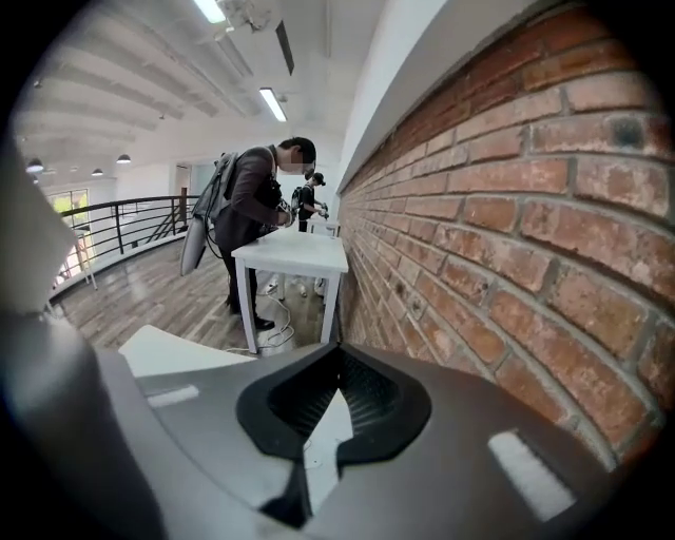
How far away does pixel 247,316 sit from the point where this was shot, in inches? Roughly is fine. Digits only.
34
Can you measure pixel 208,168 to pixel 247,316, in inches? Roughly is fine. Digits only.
209
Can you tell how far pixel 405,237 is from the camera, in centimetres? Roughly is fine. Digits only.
45
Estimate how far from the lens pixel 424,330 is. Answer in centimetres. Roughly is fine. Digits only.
30
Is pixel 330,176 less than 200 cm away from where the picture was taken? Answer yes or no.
No.
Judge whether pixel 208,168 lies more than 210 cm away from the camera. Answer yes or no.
Yes.
